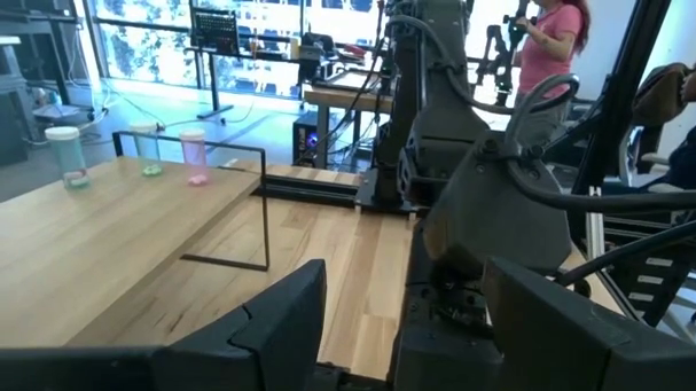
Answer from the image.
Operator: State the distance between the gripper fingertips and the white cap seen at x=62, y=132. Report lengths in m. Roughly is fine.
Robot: 0.43
